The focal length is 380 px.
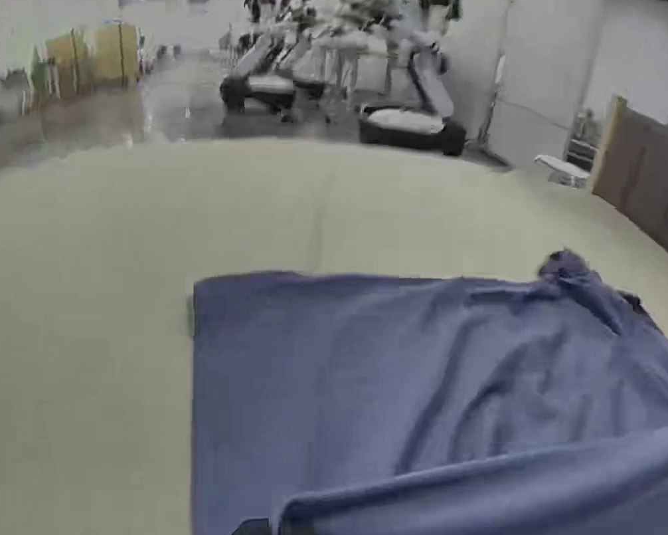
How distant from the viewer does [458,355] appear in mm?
322

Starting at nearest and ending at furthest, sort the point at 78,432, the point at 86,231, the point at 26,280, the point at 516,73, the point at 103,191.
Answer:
the point at 78,432 → the point at 26,280 → the point at 86,231 → the point at 103,191 → the point at 516,73

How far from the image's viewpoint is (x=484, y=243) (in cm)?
56.6

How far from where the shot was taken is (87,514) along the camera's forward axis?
0.16m

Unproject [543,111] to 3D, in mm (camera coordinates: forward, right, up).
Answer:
(2564, 1620, 1271)

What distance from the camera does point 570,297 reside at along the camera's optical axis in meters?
0.45

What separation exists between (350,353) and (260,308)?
92 millimetres

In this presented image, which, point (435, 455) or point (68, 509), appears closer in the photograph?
point (68, 509)

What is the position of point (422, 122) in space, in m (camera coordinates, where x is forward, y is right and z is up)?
(2.381, 0.591, 0.961)

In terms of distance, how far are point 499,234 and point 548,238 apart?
0.14 meters

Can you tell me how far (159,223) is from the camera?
475 mm

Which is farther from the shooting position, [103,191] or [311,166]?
[311,166]

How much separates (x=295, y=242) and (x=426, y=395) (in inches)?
10.18

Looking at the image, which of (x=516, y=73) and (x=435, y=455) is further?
(x=516, y=73)

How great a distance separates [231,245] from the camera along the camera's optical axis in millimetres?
443

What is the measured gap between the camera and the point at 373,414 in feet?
0.85

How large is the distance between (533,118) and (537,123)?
63 millimetres

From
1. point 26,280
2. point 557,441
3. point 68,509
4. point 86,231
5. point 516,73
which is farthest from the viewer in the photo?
point 516,73

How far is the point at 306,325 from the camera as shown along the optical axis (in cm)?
32.8

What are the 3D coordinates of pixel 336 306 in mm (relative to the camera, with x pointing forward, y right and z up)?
(356, 3, -36)

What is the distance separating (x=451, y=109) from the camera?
2.48m

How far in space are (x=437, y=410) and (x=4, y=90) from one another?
23.619 ft

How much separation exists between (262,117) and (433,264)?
341.5cm
